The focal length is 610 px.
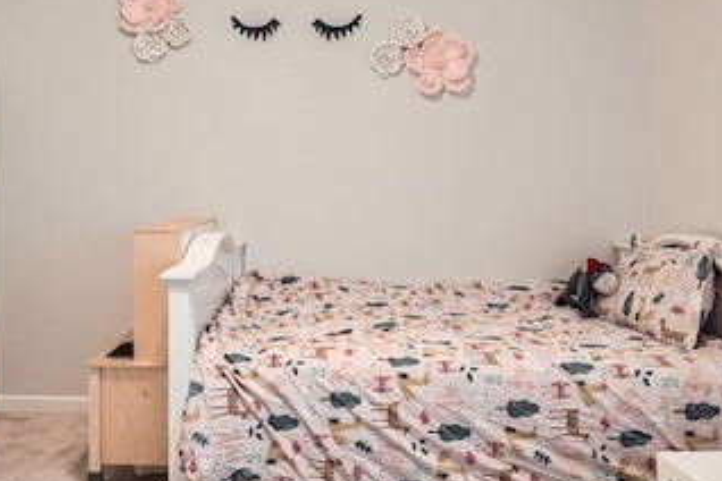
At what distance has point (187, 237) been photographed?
2297 millimetres

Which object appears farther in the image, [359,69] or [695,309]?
[359,69]

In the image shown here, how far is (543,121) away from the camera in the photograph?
313 cm

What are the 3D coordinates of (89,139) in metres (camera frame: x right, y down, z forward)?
(-1.40, -0.52, 2.96)

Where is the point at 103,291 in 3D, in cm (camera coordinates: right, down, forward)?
(-133, 26, 302)

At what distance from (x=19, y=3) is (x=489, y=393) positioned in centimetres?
288

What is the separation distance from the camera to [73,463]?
2456 millimetres

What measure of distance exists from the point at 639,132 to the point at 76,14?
114 inches

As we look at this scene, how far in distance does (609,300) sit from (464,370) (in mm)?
977

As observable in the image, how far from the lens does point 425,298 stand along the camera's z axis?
9.42ft

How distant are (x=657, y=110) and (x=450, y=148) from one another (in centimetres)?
98

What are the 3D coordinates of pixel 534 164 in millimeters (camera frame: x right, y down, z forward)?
(850, -394, 3141)

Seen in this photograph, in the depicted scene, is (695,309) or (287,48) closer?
(695,309)

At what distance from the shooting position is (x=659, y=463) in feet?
5.71

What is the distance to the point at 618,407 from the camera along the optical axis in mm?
1945

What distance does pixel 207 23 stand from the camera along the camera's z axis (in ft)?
9.71

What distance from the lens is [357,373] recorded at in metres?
1.92

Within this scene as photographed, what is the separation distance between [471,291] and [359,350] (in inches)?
44.3

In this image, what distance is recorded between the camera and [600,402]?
1.94m

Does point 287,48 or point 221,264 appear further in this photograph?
point 287,48

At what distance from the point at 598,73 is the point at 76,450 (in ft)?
9.90
